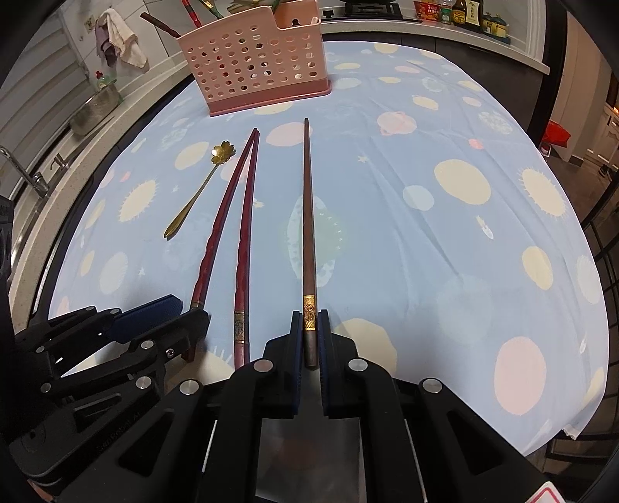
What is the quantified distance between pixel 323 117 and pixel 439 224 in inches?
6.83

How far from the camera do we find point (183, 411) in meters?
0.054

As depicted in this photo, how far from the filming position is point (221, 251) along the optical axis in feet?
0.540

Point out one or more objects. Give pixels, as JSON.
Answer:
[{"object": "tap", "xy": [23, 170]}]

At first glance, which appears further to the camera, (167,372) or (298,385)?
(167,372)

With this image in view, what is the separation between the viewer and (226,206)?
18.5 cm

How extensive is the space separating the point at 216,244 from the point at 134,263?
0.313 ft

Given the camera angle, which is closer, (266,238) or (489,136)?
(266,238)

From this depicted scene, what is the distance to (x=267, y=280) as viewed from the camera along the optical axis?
14.7cm

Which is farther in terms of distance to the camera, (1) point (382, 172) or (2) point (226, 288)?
(1) point (382, 172)

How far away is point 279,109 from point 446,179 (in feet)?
0.714

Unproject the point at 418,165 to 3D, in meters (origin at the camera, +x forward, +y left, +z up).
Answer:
(0.175, -0.089, 0.079)

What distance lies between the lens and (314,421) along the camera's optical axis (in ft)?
0.337

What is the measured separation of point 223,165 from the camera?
0.217 meters

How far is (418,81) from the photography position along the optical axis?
10.38 inches

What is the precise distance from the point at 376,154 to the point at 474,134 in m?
0.131

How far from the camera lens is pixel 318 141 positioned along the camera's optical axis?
20.9cm

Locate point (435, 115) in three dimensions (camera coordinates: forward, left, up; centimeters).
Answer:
(21.0, -14.2, 16.4)
